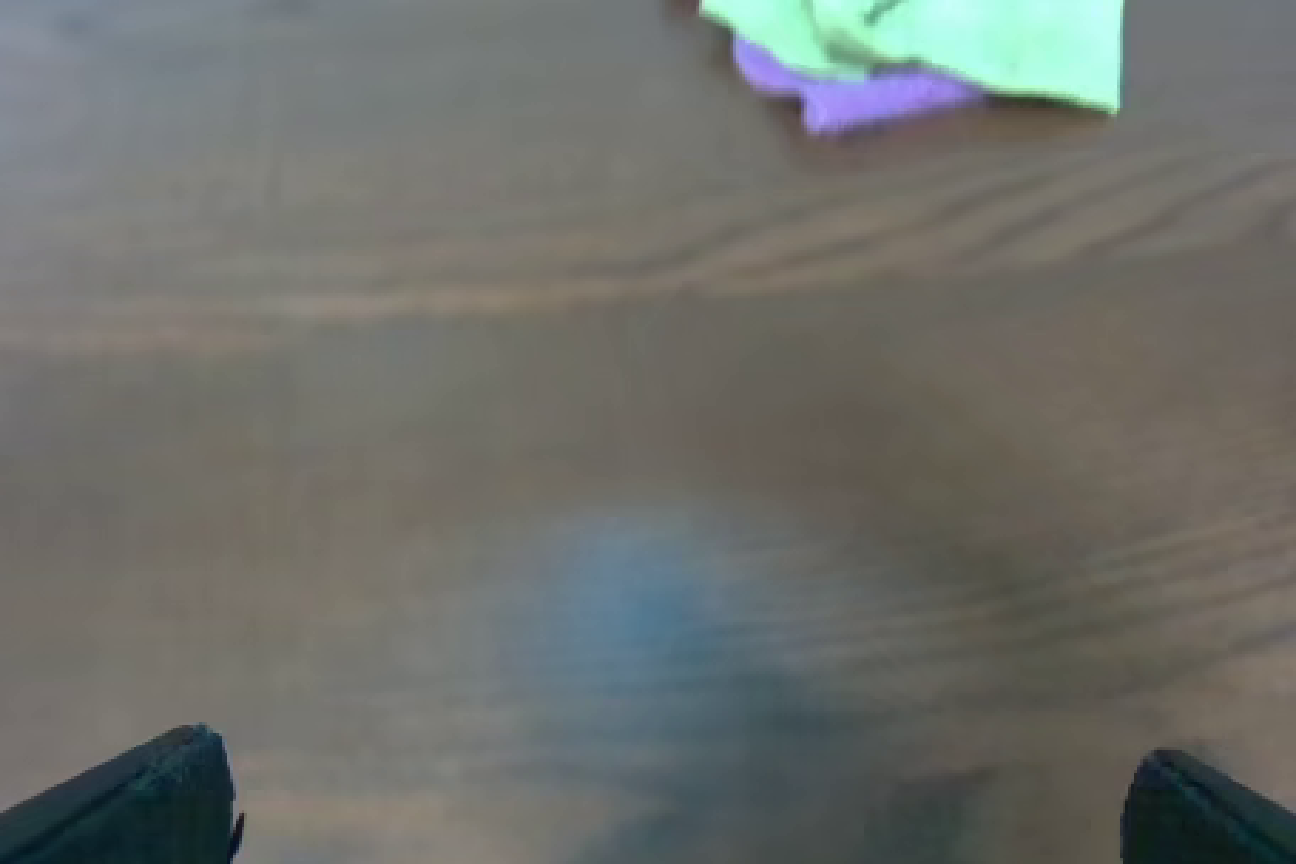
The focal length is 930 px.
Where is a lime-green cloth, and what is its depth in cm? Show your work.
Position in the image: (1018, 29)
Opposite edges: (754, 41), (1121, 41)
Size in pixels = 1121 − 754 = 367 px
Actual size ≈ 15.5 cm
Depth = focal length × actual size / size in pixels = 930 × 15.5 / 367 = 39.3 cm
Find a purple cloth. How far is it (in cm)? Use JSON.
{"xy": [899, 95], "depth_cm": 38.1}
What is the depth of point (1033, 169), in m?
0.370
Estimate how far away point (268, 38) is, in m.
0.448
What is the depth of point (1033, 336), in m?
0.317
